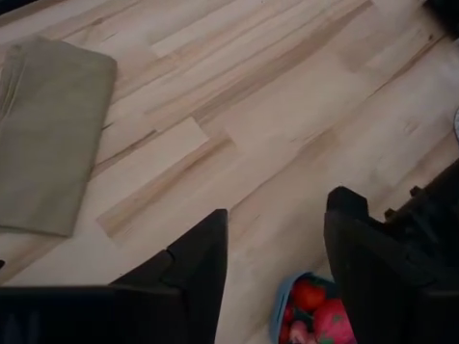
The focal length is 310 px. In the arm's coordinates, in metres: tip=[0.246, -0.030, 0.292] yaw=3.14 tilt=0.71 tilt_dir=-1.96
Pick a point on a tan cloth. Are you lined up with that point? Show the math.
Tan cloth: at (21, 198)
Spot straight below the gripper: (181, 258)
Offset right in the image ≈ -0.181 m
Offset up in the image ≈ 0.064 m
Image right, in the arm's axes = (cos(yaw), sin(yaw)) = (cos(3.14), sin(3.14)) = (-1.000, 0.002)
Image up, in the arm's axes = (-sin(yaw), cos(yaw)) = (-0.002, -1.000)
Move = offset right × image right + offset up × image up = -0.181 × (-1.000, 0.002) + 0.064 × (-0.002, -1.000) = (0.181, -0.064) m
New position = tip + move = (0.246, -0.030) + (0.181, -0.064) = (0.427, -0.094) m
Distance to move = √(0.181² + (-0.064)²) = 0.192 m
Lined up (within 0.02 m)? 0.192 ≥ 0.02, so no
